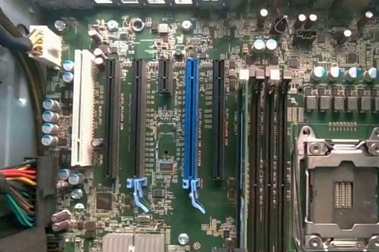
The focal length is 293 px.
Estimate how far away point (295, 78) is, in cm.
22.9
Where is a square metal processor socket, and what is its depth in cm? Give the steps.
Location: (343, 194)
Endpoints: (347, 139), (347, 251)
Size in pixels = 251 - 139 = 112 px
Physical size ≈ 8.5 cm
Distance = focal length × physical size / size in pixels = 293 × 8.5 / 112 = 22.2 cm
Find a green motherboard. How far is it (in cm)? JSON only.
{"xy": [158, 149], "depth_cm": 22.8}
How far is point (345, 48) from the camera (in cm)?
22.9
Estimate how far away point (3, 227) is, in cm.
19.6
